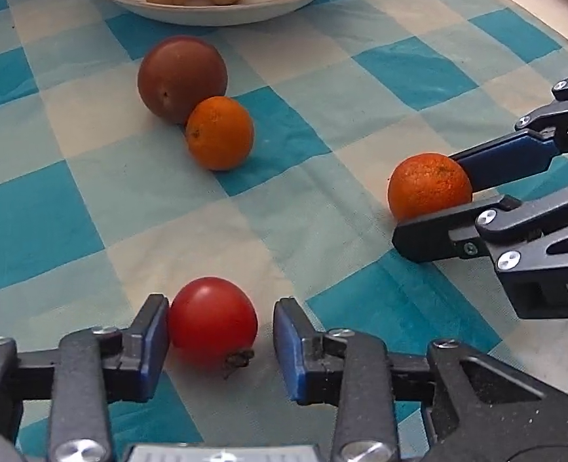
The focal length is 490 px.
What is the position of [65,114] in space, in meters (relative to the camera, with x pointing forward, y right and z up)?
(0.223, -0.109, 0.058)

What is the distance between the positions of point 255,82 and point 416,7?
0.485ft

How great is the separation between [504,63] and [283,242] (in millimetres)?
200

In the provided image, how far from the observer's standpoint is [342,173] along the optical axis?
21.6cm

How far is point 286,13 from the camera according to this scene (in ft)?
0.867

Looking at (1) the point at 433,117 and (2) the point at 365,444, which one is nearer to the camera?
(2) the point at 365,444

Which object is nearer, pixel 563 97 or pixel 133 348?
pixel 133 348

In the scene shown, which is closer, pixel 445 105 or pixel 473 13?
pixel 445 105

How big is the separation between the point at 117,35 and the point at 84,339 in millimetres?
230

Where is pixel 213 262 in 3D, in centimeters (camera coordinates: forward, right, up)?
(18.4, -2.7, -1.2)

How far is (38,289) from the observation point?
6.56 inches

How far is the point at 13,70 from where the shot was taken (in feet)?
0.787

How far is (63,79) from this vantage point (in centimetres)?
23.9

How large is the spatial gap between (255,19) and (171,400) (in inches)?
8.07

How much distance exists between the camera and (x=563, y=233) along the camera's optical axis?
4.40 inches

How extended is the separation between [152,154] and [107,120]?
0.034 m

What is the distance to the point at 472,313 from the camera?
0.178 m

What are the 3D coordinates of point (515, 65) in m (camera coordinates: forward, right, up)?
(0.278, 0.153, 0.103)

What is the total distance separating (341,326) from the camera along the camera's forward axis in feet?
0.568

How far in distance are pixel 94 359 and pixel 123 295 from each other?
8.4 cm

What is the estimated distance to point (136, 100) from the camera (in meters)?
0.234

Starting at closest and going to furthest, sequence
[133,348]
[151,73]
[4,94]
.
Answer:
[133,348], [151,73], [4,94]

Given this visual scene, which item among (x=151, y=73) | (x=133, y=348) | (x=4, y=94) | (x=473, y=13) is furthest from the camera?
(x=473, y=13)
